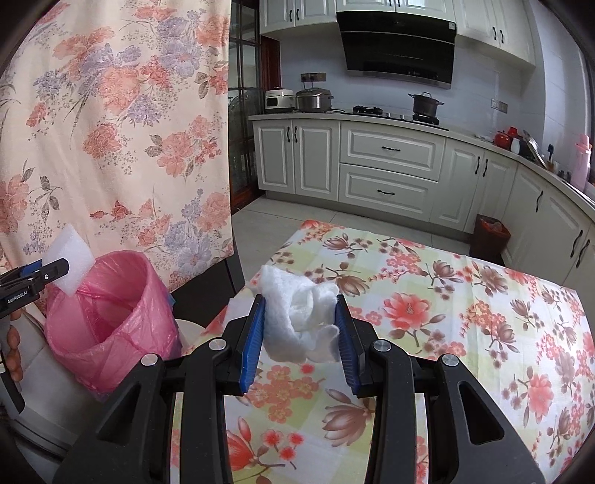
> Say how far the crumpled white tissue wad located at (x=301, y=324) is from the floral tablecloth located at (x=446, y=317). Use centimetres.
~29.8 centimetres
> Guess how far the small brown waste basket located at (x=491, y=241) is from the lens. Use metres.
Roughly 1.092 metres from the viewpoint.
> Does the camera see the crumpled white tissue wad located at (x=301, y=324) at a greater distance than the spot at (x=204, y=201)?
No
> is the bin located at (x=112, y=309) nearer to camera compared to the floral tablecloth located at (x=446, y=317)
No
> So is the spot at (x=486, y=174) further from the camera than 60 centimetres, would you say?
Yes
